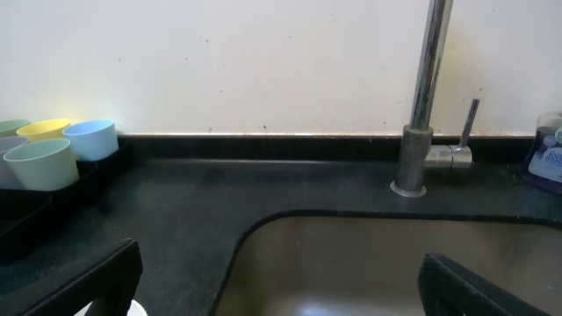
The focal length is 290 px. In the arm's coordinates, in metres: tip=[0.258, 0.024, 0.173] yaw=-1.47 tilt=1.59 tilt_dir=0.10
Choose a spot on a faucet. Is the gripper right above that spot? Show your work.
Faucet: pixel (422, 154)
Where the gripper would land: below the image
Offset right in the image ≈ 0.175 m
Offset up in the image ≈ 0.274 m
Image right, in the arm's axes = (cos(yaw), sin(yaw)) = (cos(-1.47), sin(-1.47)) = (0.101, -0.995)
Image up, in the arm's axes = (-sin(yaw), cos(yaw)) = (0.995, 0.101)
Move = offset right * image right + offset up * image up = 0.175 * (0.101, -0.995) + 0.274 * (0.995, 0.101) = (0.290, -0.146) m
New position = tip + move = (0.258, 0.024) + (0.290, -0.146) = (0.548, -0.122) m
Distance to move = sqrt(0.290^2 + (-0.146)^2) = 0.325 m
Lined up (within 0.02 m)? 0.325 >= 0.02, so no
